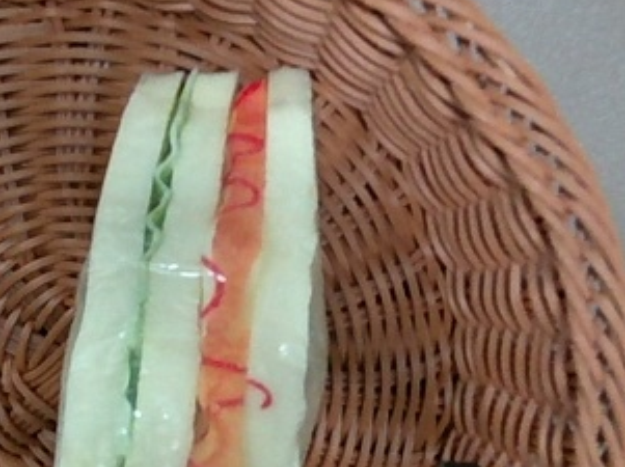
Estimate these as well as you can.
Work out how far point [412, 23] is from the camera's viewpoint.

18.0 centimetres

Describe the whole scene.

A wrapped sandwich, possibly a toy, lies in a brown woven basket. It has pale bread layers with a wavy green filling and an orange filling marked with red squiggles. A plain grey surface is visible beyond the basket's rim at the upper right.

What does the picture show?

The picture shows a layered sandwich in clear wrapping inside a brown woven basket.

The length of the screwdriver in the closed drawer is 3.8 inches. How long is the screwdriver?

The screwdriver is 3.8 inches long.

Which is nearer to the camera, would you say: point [44, 258] or the sandwich near [196, 372]?

The sandwich near [196, 372]

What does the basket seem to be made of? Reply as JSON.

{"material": "wicker"}

